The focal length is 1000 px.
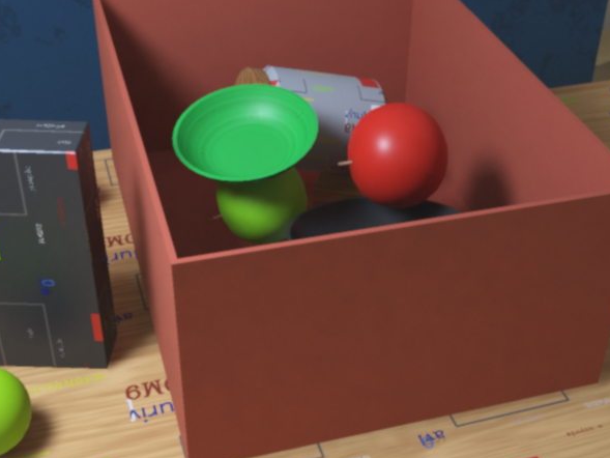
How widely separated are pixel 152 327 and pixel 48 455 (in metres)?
0.137

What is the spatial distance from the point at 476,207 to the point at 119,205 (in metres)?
0.318

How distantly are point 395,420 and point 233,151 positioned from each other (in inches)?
9.07

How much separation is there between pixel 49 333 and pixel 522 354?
33.0cm

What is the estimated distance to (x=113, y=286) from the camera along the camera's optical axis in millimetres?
805

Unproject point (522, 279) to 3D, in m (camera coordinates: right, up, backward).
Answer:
(0.139, -0.032, -0.635)

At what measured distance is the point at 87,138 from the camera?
2.130 feet

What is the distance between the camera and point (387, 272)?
599 millimetres

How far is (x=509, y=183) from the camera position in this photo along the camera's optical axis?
31.69 inches

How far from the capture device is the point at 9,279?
2.232 ft

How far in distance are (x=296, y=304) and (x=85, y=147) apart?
0.174 metres

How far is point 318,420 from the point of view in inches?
25.87

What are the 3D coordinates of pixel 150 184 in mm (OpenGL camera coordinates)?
(-95, 27, -616)

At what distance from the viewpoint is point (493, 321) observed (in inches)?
25.59

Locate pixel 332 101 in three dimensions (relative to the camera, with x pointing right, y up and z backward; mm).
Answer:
(23, 105, -820)

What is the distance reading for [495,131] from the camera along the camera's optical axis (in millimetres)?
815

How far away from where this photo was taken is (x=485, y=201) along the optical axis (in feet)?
2.809
